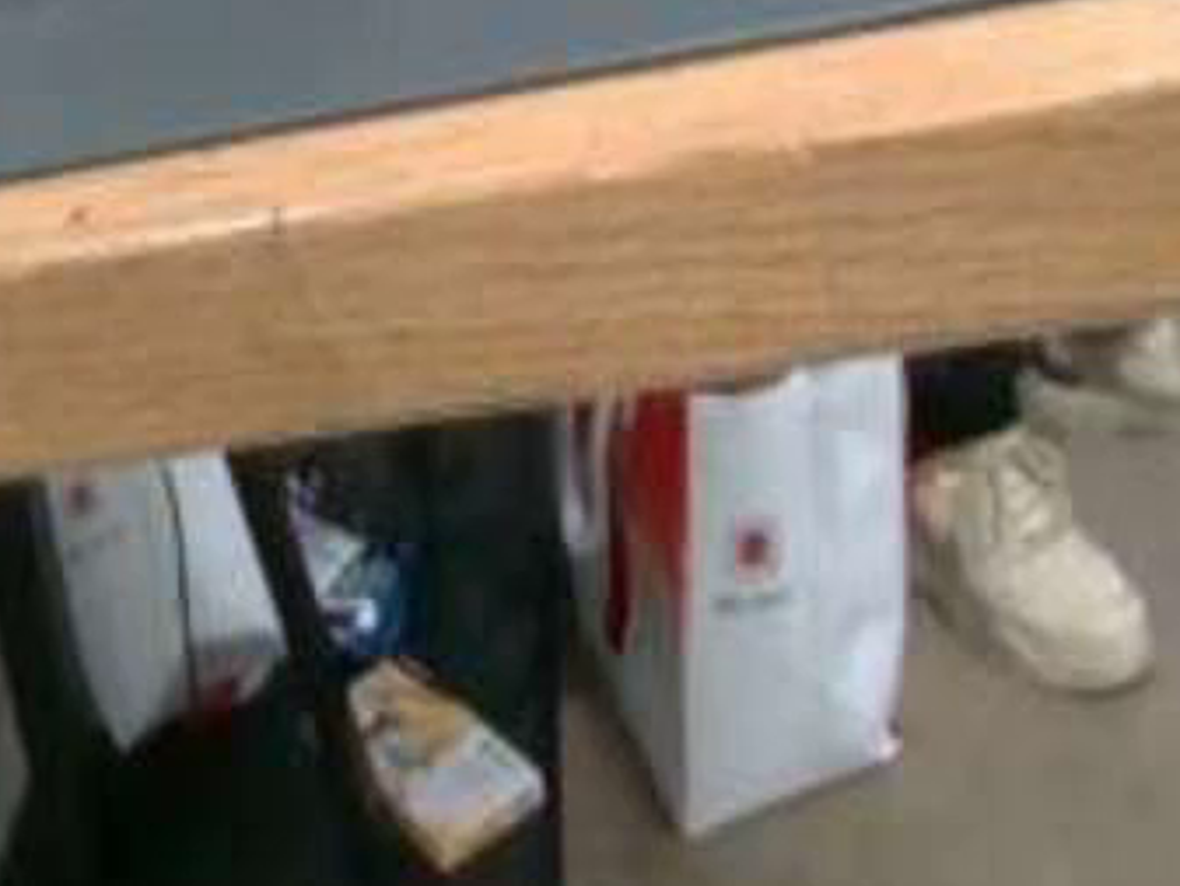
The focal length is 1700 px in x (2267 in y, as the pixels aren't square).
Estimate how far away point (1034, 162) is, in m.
0.190
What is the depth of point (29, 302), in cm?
20.4
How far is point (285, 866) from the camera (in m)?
1.269
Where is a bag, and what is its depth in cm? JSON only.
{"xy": [733, 516], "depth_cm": 127.5}
